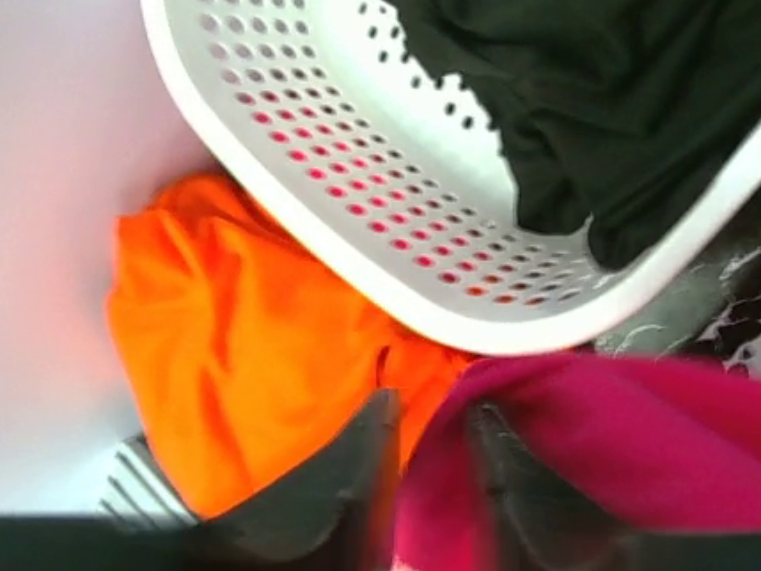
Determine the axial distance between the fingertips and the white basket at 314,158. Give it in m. About 0.148 metres
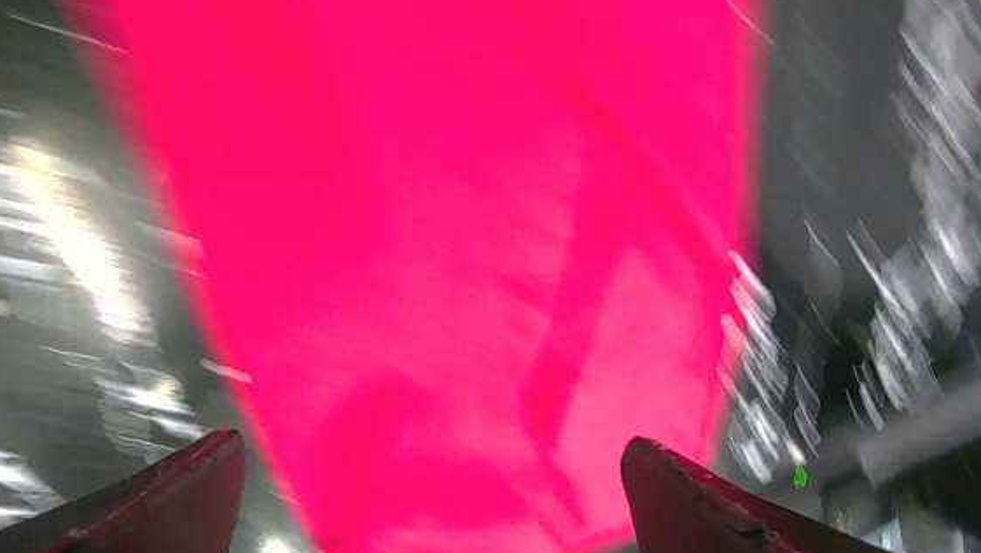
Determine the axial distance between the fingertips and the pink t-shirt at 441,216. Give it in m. About 0.136 metres
